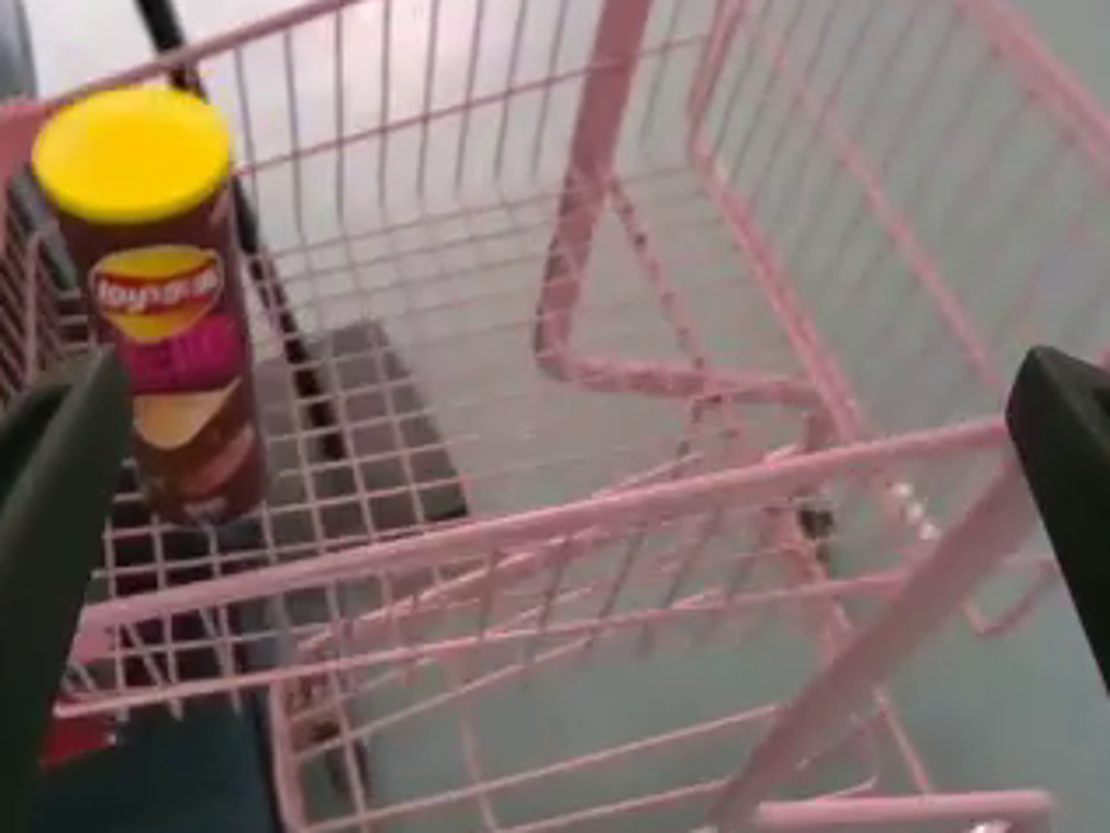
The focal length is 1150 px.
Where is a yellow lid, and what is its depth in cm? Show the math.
Position in the image: (134, 148)
Edge pixels: (33, 155), (229, 155)
Apparent size = 229 - 33 = 196 px
Actual size ~ 6.9 cm
Distance = focal length * actual size / apparent size = 1150 * 6.9 / 196 = 40.5 cm
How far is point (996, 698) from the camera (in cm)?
108.8
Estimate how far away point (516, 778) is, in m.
1.043
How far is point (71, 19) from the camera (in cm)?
176.0
